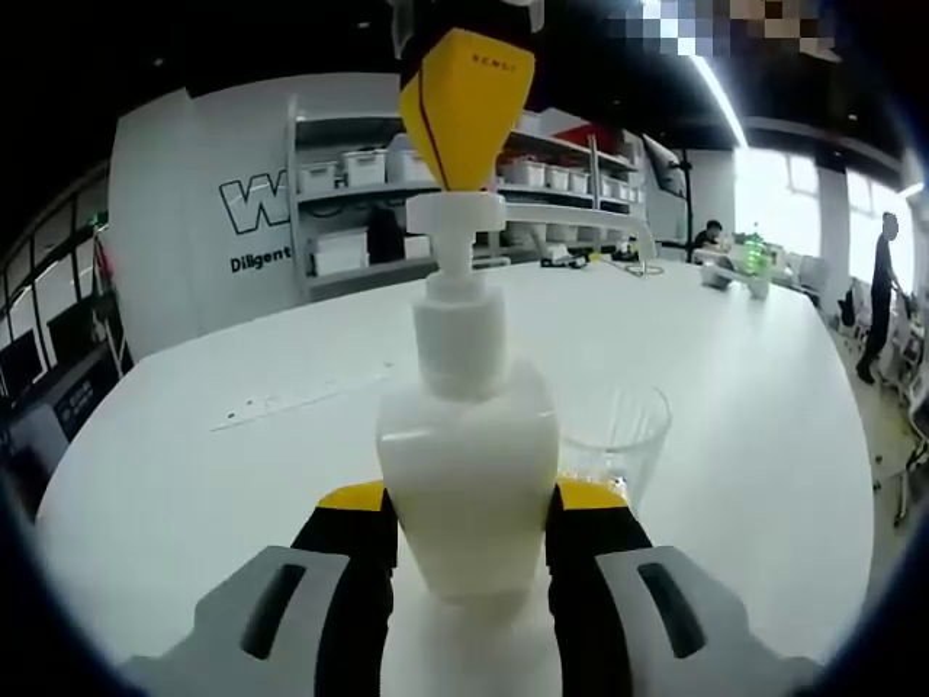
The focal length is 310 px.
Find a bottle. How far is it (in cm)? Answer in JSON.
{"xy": [469, 434], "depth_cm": 8.4}
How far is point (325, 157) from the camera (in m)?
1.889
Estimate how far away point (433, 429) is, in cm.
8.5
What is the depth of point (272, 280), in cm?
208.2
